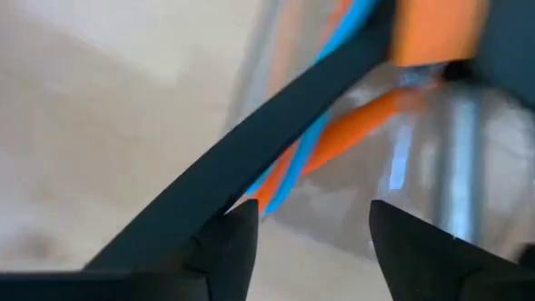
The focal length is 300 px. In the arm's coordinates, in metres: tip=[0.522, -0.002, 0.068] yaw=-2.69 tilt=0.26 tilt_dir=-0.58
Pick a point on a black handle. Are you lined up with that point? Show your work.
Black handle: pixel (273, 128)
Going straight down, the gripper lands at: (323, 176)
Error right in the image ≈ -0.014 m
Error up in the image ≈ 0.031 m
Image right, in the arm's axes = (cos(yaw), sin(yaw)) = (cos(-2.69), sin(-2.69)) = (-0.900, -0.436)
Image up, in the arm's axes = (-sin(yaw), cos(yaw)) = (0.436, -0.900)
Move = error right · image right + error up · image up = -0.014 · (-0.900, -0.436) + 0.031 · (0.436, -0.900) = (0.026, -0.022) m
Target = tip + move = (0.522, -0.002) + (0.026, -0.022) = (0.548, -0.024) m
Distance to move = √(0.026² + (-0.022)²) = 0.034 m
Lined up (within 0.02 m)? 0.034 ≥ 0.02, so no
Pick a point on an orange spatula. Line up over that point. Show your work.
Orange spatula: pixel (363, 123)
Going straight down, the gripper lands at: (323, 176)
Error right in the image ≈ 0.022 m
Error up in the image ≈ 0.033 m
Image right, in the arm's axes = (cos(yaw), sin(yaw)) = (cos(-2.69), sin(-2.69)) = (-0.900, -0.436)
Image up, in the arm's axes = (-sin(yaw), cos(yaw)) = (0.436, -0.900)
Move = error right · image right + error up · image up = 0.022 · (-0.900, -0.436) + 0.033 · (0.436, -0.900) = (-0.005, -0.039) m
Target = tip + move = (0.522, -0.002) + (-0.005, -0.039) = (0.517, -0.041) m
Distance to move = √((-0.005)² + (-0.039)²) = 0.039 m
Already lined up (within 0.02 m)? 0.039 ≥ 0.02, so no
